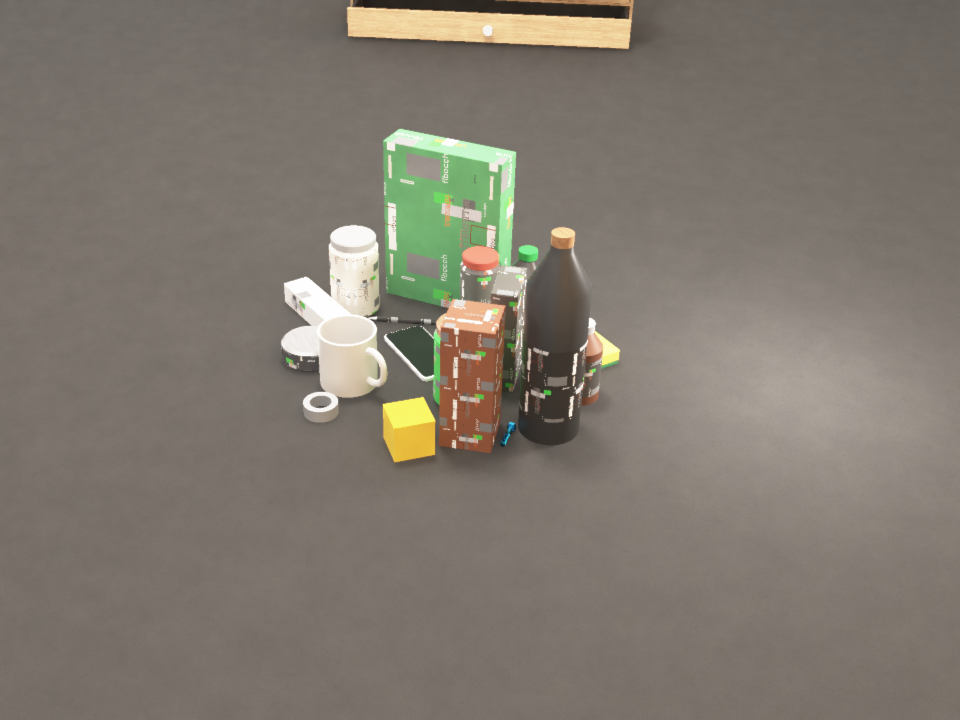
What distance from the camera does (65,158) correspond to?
235.0cm

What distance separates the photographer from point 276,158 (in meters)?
2.381

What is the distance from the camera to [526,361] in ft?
5.001

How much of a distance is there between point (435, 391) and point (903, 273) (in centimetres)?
94.3

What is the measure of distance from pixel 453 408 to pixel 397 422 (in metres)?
0.079

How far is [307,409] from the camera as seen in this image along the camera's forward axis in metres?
1.599

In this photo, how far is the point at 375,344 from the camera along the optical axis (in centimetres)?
164.7

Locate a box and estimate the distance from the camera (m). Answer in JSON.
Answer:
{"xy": [442, 211], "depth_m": 1.788}

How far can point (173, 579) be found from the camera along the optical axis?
1335 millimetres

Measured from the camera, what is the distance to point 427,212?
180.1cm

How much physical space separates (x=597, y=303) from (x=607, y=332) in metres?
0.093

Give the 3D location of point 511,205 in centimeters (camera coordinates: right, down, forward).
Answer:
(5.0, -24.7, 178.6)

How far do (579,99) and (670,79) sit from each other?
29.5 centimetres

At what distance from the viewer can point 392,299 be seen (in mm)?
1901

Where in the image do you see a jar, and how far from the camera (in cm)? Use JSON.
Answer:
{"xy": [354, 270], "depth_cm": 178.7}

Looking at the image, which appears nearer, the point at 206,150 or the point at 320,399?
the point at 320,399

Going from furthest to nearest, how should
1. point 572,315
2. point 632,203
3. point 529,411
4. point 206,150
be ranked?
point 206,150
point 632,203
point 529,411
point 572,315

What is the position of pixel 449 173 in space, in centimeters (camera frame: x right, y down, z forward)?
(-4.8, -29.1, 174.7)

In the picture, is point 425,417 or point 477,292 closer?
point 425,417
